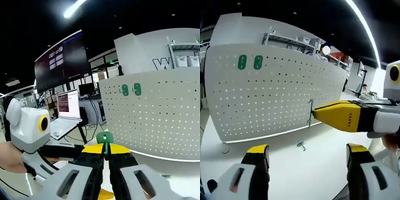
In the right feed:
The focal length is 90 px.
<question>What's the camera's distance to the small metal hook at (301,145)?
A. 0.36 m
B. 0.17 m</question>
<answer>A.</answer>
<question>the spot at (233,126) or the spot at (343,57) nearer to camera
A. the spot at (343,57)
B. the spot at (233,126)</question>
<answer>B.</answer>
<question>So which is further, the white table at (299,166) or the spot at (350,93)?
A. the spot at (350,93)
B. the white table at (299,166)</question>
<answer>A.</answer>
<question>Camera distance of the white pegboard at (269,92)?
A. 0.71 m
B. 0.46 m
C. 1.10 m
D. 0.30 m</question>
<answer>D.</answer>
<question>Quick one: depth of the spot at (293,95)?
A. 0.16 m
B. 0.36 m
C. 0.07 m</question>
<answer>B.</answer>
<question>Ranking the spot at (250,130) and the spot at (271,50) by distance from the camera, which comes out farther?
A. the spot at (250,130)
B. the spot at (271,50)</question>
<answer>A.</answer>
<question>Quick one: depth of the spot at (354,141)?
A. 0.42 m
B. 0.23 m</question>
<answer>A.</answer>
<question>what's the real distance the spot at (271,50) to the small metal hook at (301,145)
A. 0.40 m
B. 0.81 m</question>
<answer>A.</answer>
